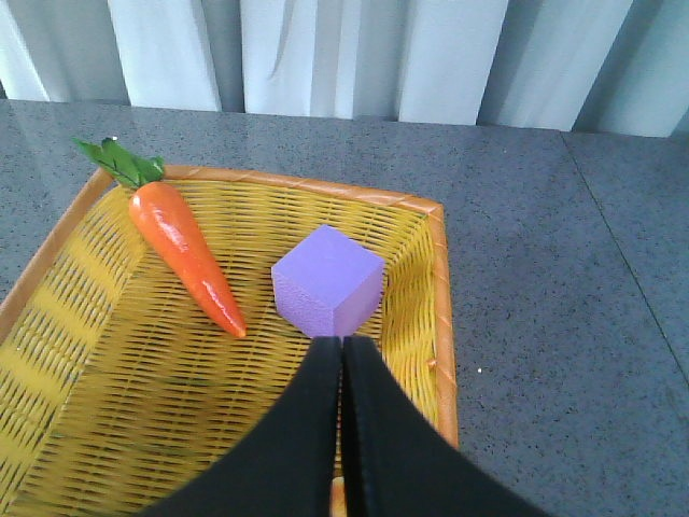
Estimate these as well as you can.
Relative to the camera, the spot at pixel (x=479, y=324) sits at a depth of 45.0 centimetres.
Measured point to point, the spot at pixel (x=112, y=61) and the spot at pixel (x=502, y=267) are 47.4 centimetres apart.
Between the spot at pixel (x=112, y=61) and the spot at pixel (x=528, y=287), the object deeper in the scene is the spot at pixel (x=112, y=61).
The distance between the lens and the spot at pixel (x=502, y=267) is 49.6 centimetres.
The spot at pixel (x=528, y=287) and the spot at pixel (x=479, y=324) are 6.8 centimetres apart.
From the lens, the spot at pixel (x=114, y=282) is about 41.8 centimetres away.
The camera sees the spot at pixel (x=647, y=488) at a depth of 36.9 centimetres.
